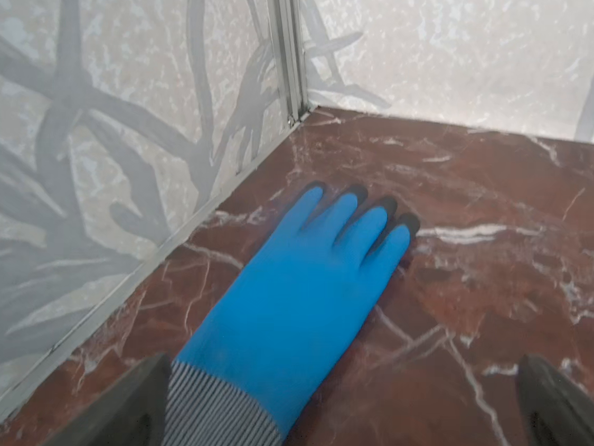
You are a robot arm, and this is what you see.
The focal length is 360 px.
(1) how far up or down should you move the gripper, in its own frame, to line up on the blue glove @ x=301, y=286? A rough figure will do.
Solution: Move 3 inches down.
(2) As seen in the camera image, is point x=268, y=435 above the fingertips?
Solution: No.
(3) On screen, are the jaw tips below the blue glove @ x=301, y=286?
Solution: Yes.
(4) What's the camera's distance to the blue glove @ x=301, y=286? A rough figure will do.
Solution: Roughly 9 inches from the viewpoint.
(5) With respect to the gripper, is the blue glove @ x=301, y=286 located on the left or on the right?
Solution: That's left.
